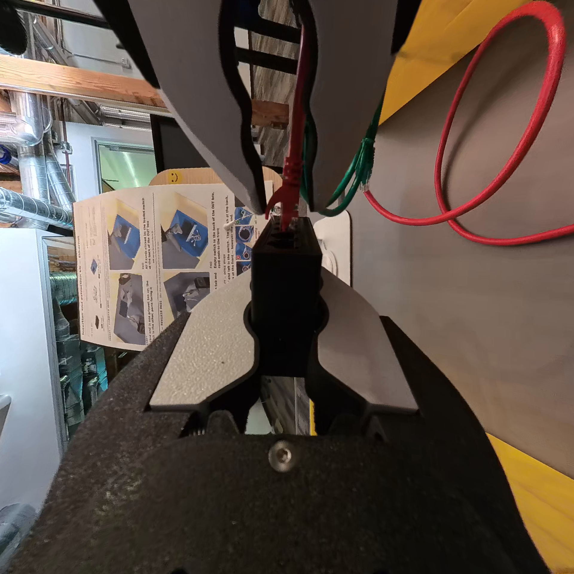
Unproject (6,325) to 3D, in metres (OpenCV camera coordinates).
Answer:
(-2.466, 0.340, 2.115)

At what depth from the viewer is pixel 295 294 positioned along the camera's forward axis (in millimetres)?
84

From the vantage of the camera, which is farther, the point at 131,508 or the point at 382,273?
the point at 382,273

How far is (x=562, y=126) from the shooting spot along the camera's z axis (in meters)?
0.17

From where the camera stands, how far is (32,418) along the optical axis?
220.7cm

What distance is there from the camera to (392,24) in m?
0.06

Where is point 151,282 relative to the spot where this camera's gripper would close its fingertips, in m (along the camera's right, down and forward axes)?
(-0.232, 0.001, 0.270)

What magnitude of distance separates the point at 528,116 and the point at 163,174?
452 millimetres

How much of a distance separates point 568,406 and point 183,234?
474 millimetres

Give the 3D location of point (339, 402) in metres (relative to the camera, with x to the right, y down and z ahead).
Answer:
(0.015, 0.032, 0.067)

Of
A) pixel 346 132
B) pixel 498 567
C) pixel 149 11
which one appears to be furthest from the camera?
pixel 346 132

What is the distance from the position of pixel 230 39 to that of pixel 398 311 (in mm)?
329

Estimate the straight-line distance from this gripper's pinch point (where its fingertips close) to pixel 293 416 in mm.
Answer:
3523

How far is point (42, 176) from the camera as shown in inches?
103.09

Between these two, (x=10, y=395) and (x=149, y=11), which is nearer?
(x=149, y=11)

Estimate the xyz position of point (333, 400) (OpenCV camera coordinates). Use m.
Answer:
(0.013, 0.032, 0.069)

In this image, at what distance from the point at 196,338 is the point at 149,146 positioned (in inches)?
177.56

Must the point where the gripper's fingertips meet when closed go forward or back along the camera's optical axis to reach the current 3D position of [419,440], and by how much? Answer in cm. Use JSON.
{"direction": "back", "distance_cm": 8.8}

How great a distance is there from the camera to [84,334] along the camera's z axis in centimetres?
49.7

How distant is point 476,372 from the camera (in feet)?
0.78

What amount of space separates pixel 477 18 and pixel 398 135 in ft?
0.42

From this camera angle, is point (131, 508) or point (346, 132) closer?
point (131, 508)

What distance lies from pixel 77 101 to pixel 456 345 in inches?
186.33

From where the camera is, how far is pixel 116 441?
55 millimetres

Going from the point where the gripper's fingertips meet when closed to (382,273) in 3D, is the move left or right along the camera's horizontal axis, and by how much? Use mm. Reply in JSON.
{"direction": "right", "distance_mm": 144}

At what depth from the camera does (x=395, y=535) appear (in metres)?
0.04

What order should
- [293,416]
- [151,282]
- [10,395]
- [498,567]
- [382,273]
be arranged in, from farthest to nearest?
[293,416] > [10,395] > [151,282] > [382,273] > [498,567]
